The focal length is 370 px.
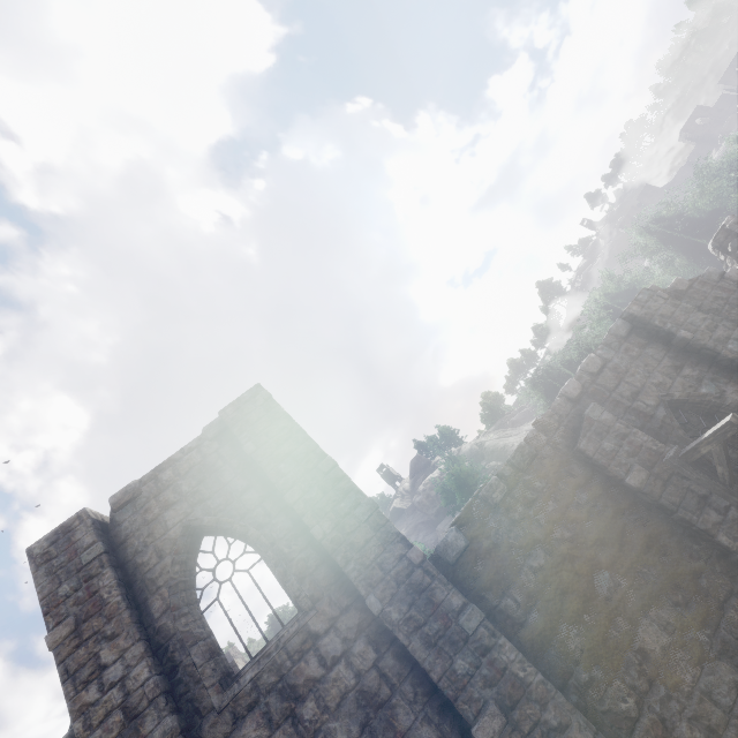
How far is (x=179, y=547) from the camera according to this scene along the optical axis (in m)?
7.90

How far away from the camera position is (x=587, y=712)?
5.86 meters

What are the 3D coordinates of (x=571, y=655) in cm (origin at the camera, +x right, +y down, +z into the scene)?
(345, 488, 629)

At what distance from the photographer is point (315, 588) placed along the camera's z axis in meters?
7.19

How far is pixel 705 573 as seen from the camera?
6.83 metres

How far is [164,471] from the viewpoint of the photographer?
29.6ft

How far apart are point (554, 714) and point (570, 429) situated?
209 inches

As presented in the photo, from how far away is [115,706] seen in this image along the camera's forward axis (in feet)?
20.1

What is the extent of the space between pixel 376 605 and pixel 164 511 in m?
5.20

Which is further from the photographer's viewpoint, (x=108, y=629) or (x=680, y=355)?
(x=680, y=355)

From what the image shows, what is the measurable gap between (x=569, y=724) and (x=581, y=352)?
4199 cm

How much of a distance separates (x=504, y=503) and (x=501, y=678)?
9.69 ft

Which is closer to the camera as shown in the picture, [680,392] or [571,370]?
[680,392]

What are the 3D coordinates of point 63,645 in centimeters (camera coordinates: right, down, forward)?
(-556, 503, 673)

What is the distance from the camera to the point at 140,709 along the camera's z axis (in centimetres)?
605

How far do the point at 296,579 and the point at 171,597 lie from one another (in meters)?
2.51

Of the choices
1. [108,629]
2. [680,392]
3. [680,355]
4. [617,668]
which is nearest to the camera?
[617,668]

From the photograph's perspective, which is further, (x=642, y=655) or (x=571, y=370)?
(x=571, y=370)

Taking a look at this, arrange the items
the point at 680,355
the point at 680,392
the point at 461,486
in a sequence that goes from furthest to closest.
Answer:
the point at 461,486 > the point at 680,355 > the point at 680,392

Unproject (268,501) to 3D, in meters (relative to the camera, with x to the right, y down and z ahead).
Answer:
(-2.28, 2.98, 8.32)

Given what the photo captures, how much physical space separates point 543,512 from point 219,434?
777 cm

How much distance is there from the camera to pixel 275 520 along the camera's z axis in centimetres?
805

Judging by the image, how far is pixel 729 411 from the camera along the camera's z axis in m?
8.85
